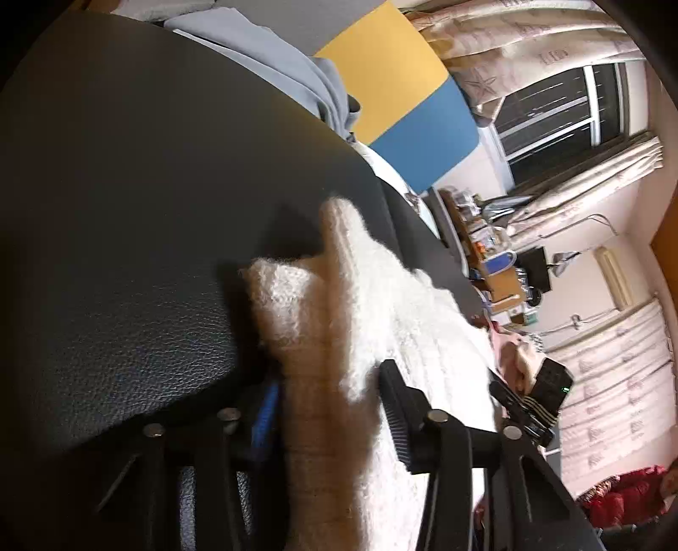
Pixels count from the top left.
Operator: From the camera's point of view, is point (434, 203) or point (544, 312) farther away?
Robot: point (544, 312)
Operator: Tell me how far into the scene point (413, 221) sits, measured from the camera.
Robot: 43.6 centimeters
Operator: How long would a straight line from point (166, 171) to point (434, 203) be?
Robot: 112.7 centimeters
